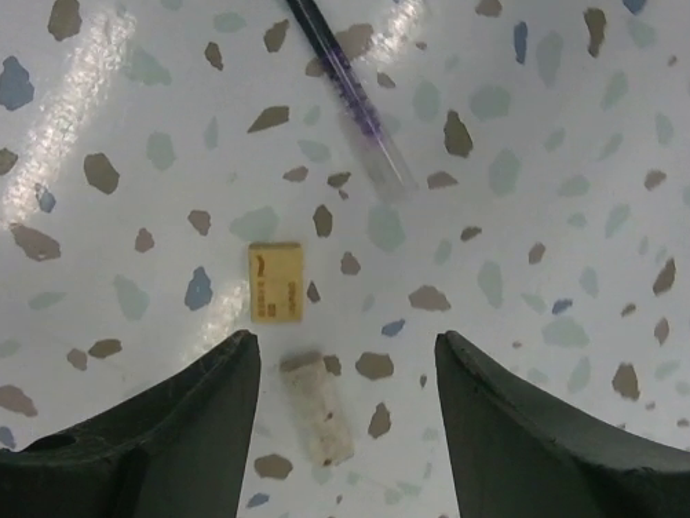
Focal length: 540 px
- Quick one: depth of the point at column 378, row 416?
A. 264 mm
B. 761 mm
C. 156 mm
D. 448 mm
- A
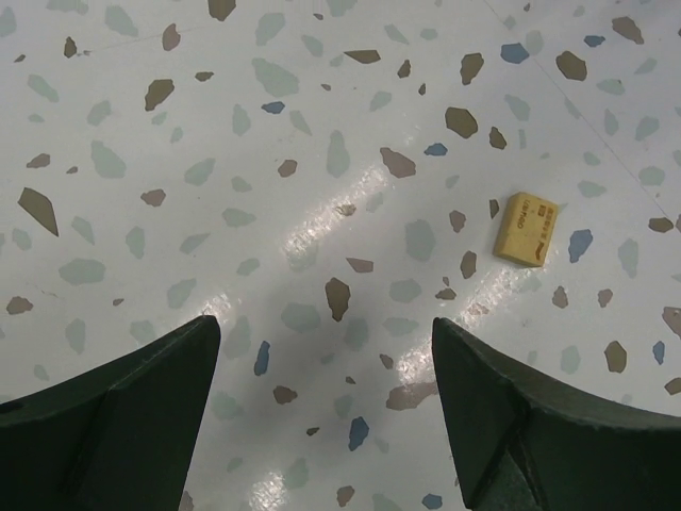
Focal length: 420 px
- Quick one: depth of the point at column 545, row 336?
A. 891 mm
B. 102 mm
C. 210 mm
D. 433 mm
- C
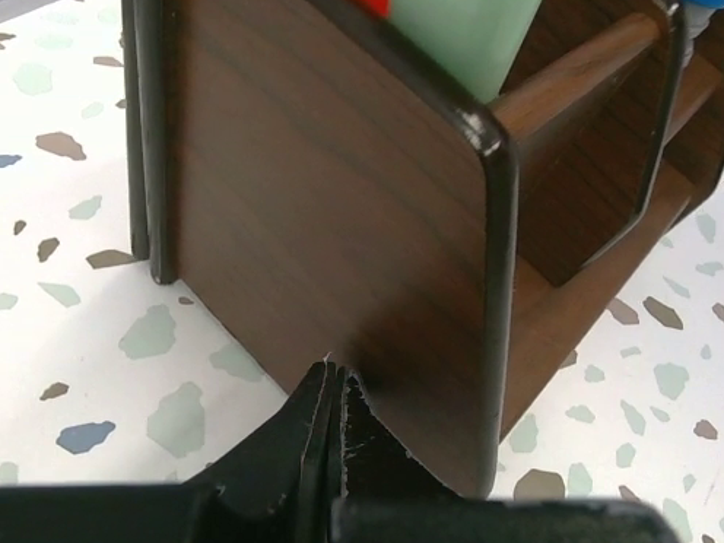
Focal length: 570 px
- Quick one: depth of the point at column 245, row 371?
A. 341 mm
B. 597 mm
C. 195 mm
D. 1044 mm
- C
